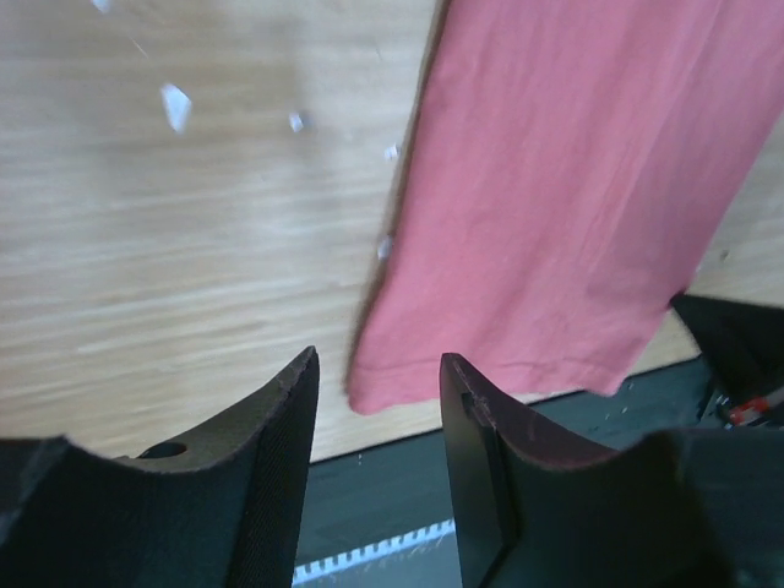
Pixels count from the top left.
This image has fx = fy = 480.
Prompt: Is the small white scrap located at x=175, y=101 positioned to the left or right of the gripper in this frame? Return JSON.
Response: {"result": "left"}

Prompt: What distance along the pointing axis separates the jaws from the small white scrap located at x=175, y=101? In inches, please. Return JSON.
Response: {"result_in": 4.0}

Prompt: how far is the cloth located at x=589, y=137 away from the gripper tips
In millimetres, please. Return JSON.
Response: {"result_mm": 191}

